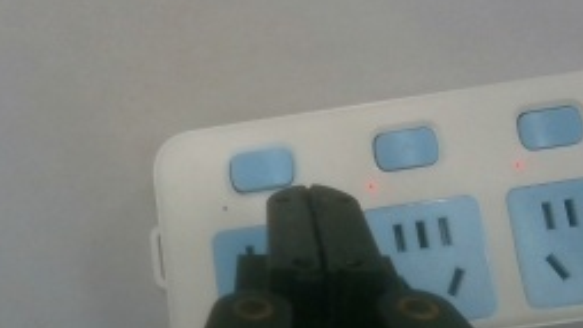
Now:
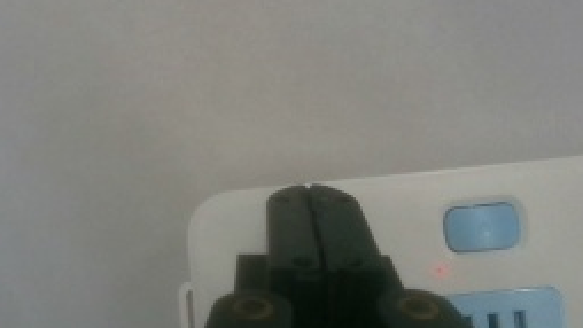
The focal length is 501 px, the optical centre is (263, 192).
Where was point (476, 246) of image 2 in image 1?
[401, 164]
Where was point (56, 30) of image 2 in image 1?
[39, 17]
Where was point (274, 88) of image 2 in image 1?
[230, 56]
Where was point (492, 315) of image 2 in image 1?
[419, 223]
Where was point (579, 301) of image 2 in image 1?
[493, 207]
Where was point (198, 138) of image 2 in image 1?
[165, 103]
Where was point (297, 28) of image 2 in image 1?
[248, 6]
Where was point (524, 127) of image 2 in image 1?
[449, 79]
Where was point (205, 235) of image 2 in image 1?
[168, 169]
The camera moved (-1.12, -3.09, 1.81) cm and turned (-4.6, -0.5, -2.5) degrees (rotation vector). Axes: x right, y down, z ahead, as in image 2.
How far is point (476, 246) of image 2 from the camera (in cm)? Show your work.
Match in image 1: (401, 164)
Lens distortion: small
Without the rotation = (401, 164) rotated by (4.6, 0.5, 2.5) degrees = (409, 130)
Parallax in y = 130 - 246 = -116 px
Pixels from centre = 130 - 192 = -62 px
Depth = (focal length * move down - pixels from centre * move ahead) / parallax = (501 * (-3.09) - (-62) * 1.81) / (-116) = (-1548.09 - (-112.22)) / (-116) = -1435.87 / (-116) = 12.4 cm
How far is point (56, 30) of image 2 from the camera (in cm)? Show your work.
Match in image 1: (39, 17)
Lens distortion: small
Without the rotation = (39, 17) rotated by (4.6, 0.5, 2.5) degrees = (46, -39)
Parallax in y = -39 - 30 = -69 px
Pixels from centre = -39 - 192 = -231 px
Depth = (focal length * move down - pixels from centre * move ahead) / parallax = (501 * (-3.09) - (-231) * 1.81) / (-69) = (-1548.09 - (-418.11)) / (-69) = -1129.98 / (-69) = 16.4 cm
